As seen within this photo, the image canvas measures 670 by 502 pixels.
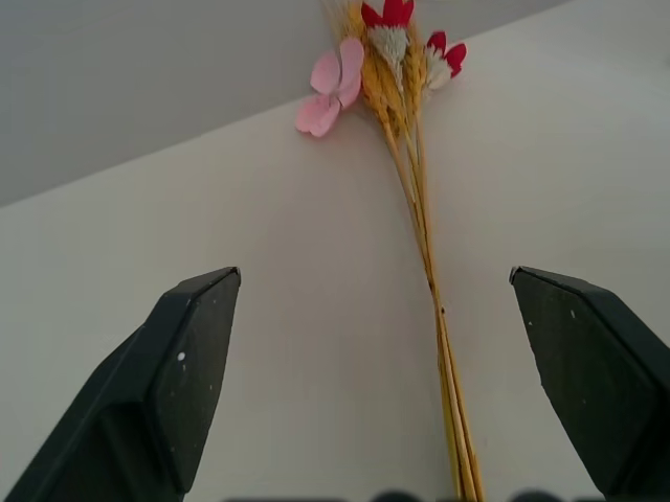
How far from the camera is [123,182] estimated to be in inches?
8.51

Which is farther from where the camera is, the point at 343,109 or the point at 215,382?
the point at 343,109

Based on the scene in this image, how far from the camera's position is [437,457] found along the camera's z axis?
0.149 metres

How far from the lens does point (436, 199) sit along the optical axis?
0.645ft

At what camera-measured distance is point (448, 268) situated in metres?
0.180

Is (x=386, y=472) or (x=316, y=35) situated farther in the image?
(x=316, y=35)

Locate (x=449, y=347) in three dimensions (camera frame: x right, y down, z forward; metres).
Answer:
(0.044, 0.036, 0.157)

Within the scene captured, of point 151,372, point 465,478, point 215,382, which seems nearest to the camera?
point 151,372

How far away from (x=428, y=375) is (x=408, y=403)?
0.042 ft

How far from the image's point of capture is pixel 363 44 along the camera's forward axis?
0.690ft

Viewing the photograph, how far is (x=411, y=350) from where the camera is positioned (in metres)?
0.165

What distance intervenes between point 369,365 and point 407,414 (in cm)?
2.3

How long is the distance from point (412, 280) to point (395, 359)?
3.5 centimetres

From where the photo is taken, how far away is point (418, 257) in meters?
0.184

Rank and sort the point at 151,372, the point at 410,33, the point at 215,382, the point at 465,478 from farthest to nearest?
the point at 410,33, the point at 465,478, the point at 215,382, the point at 151,372

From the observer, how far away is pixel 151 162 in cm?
22.0

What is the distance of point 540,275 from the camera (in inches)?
3.58

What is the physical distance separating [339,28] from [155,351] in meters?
0.236

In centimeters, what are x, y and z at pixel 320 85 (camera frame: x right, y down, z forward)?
(-0.8, -9.1, 22.3)

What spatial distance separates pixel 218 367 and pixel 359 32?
7.64 inches

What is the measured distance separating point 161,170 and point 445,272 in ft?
0.504

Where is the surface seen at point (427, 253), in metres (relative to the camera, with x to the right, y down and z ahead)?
(0.040, 0.000, 0.178)

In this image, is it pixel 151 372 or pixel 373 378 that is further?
pixel 373 378
